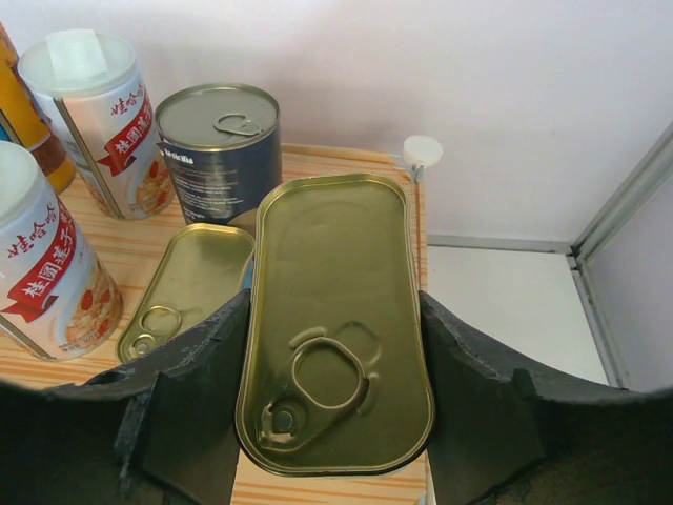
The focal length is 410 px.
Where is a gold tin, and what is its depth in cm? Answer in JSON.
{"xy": [334, 395], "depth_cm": 11.0}
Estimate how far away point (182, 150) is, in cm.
23.2
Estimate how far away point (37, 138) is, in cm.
30.7
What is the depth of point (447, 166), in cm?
61.4
